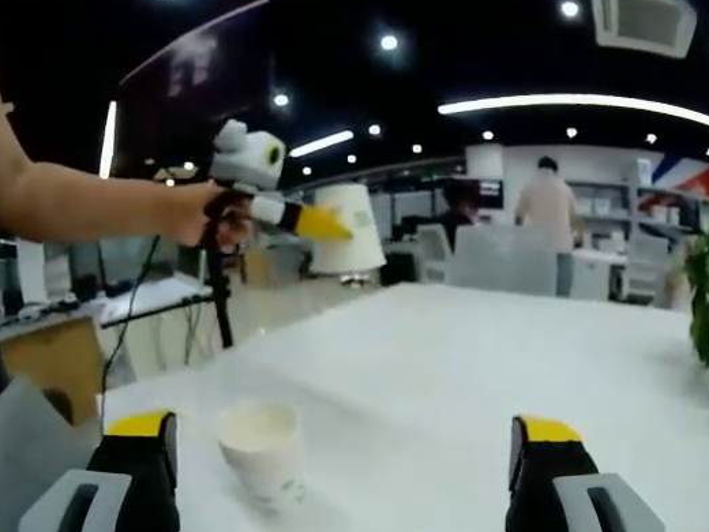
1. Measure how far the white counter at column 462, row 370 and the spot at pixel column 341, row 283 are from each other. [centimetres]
Roughly 491.4 cm.
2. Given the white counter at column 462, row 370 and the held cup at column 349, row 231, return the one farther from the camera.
The white counter.
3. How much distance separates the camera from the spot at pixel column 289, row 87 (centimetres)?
Roughly 314.7 cm.
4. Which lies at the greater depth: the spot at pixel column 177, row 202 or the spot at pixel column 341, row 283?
The spot at pixel column 341, row 283.
